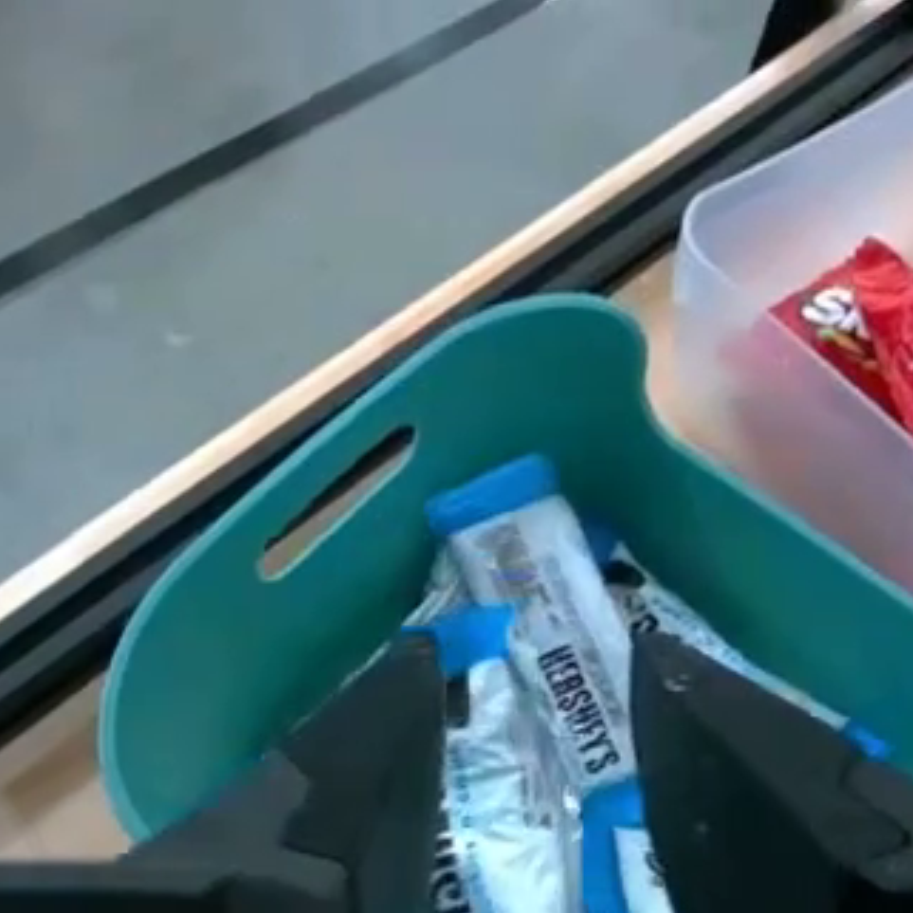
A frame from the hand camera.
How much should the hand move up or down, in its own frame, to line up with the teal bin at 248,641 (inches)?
down 1.4
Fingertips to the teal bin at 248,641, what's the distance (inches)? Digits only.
3.9
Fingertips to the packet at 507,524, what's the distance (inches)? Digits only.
4.8
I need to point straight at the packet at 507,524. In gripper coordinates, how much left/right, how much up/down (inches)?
right 0.1, down 1.1
